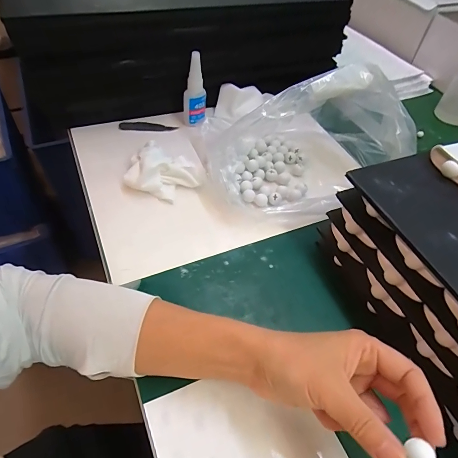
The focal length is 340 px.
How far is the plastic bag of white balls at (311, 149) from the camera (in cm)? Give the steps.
Edges: (227, 199), (397, 93)
Real span across the line of sight ≈ 25.3 cm
Span in the image = √((397 − 227)² + (199 − 93)²) = 200 px
Depth = focal length × real span / span in the image = 340 × 25.3 / 200 = 43.0 cm
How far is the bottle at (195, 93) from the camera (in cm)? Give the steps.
Edges: (195, 50), (195, 125)
Real span across the line of sight ≈ 10.8 cm
Span in the image = 125 − 50 = 75 px
Depth = focal length × real span / span in the image = 340 × 10.8 / 75 = 49.0 cm
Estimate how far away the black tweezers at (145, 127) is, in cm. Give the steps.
Edges: (118, 125), (178, 127)
Real span across the line of sight ≈ 8.8 cm
Span in the image = √((178 − 118)² + (127 − 125)²) = 60 px
Depth = focal length × real span / span in the image = 340 × 8.8 / 60 = 49.9 cm
